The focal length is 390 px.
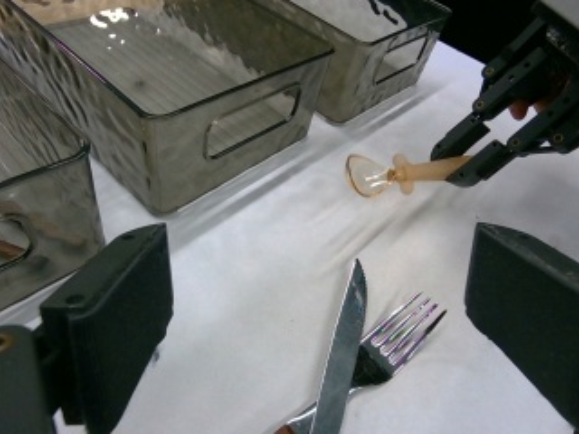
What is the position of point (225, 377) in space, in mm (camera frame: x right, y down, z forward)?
(-31, 78, 190)

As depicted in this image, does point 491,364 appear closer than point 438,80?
Yes

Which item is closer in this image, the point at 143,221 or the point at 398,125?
the point at 143,221

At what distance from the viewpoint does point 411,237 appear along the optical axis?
0.906 feet

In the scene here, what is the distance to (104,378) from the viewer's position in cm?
6.6

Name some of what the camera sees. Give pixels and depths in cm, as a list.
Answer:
- small spoon (400, 170): 26.0 cm

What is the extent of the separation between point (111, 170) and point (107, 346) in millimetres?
211

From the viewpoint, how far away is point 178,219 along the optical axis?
0.248 meters

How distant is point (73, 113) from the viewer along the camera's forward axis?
25.2 centimetres

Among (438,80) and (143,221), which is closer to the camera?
(143,221)

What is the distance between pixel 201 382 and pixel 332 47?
0.228 meters

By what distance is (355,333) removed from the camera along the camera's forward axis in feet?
0.701

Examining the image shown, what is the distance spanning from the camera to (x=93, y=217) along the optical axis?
194 mm

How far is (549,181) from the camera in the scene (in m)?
0.357

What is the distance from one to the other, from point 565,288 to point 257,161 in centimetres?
23.8

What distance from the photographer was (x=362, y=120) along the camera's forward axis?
1.187 feet

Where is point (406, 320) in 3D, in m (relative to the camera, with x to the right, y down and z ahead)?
(0.069, 0.061, 0.230)

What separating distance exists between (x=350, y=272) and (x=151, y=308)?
0.174 metres
